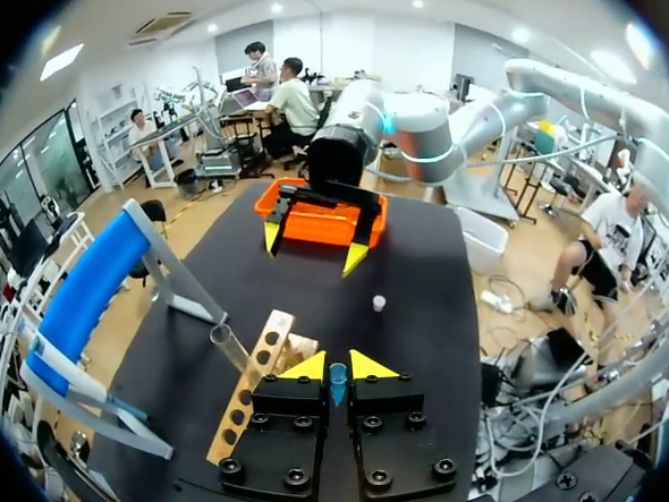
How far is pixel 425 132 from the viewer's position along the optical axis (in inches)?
12.86

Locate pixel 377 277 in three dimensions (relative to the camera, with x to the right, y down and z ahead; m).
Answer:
(0.088, 0.054, 0.494)

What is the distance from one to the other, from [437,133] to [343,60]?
502.5 cm

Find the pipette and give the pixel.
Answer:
(338,382)

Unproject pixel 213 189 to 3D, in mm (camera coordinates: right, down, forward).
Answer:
(-1294, -671, 2305)

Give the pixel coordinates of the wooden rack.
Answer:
[242, 399]

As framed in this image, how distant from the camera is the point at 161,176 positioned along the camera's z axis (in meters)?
2.857

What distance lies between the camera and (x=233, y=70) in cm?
424.5

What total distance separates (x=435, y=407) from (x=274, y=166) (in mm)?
2814

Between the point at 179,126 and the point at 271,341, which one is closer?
the point at 271,341

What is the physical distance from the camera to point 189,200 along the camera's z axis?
7.338ft

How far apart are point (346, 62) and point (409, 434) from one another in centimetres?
538.6

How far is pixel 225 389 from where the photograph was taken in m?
0.322

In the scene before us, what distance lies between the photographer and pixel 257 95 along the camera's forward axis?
229.1 cm

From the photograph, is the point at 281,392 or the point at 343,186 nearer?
the point at 281,392

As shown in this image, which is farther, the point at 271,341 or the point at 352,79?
the point at 352,79

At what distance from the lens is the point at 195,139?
12.944ft

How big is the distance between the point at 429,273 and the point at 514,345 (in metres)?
1.162

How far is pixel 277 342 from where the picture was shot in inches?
11.96
